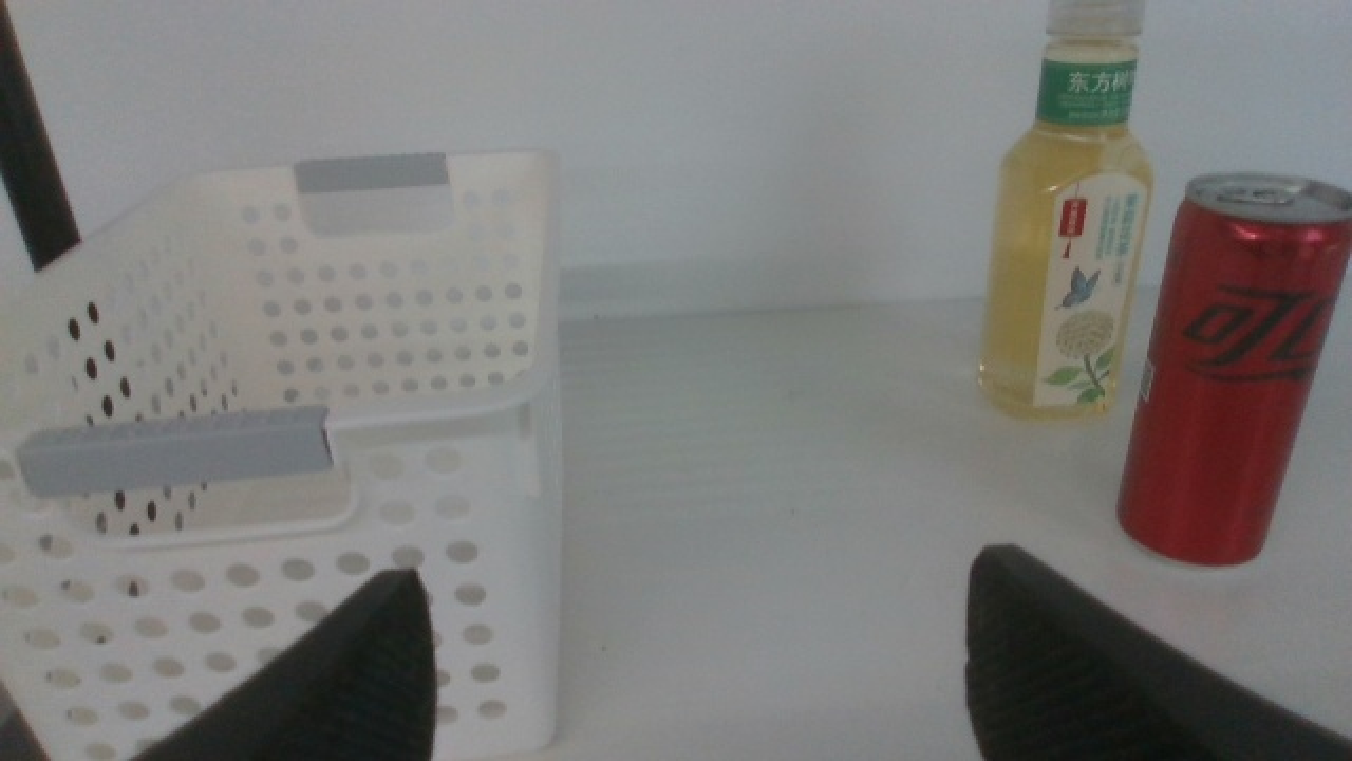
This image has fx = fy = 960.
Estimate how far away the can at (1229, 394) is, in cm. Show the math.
True size ≈ 14.8 cm
Endpoints: (1194, 562), (1276, 175)
Size in pixels = √((1276 − 1194)² + (562 − 175)²) = 396 px
Depth = focal length × true size / size in pixels = 960 × 14.8 / 396 = 35.9 cm
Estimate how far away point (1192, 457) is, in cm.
35.8
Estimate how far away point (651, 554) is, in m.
0.407
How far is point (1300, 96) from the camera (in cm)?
59.9
